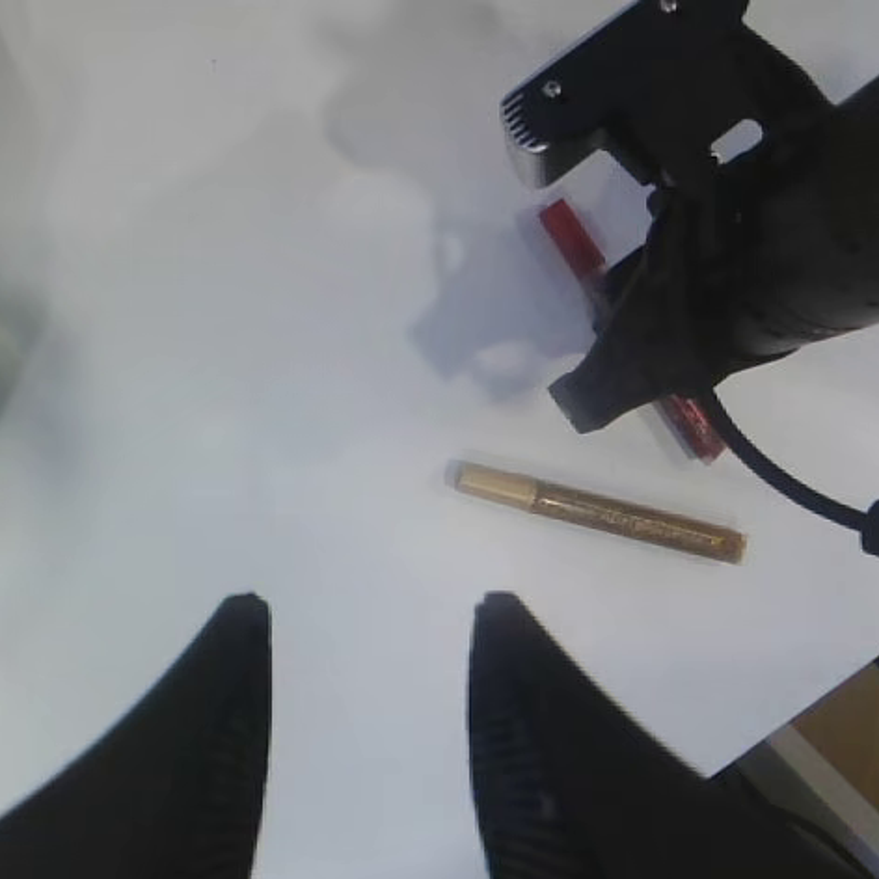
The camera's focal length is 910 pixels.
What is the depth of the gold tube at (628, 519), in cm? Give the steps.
Actual size ≈ 12.8 cm
Opposite edges: (455, 476), (744, 549)
Apparent size = √((744 - 455)² + (549 - 476)²) = 298 px
Distance = focal length · actual size / apparent size = 910 · 12.8 / 298 = 39.1 cm
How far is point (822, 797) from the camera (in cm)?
66.3
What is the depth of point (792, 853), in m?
0.066
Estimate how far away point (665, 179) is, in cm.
24.2
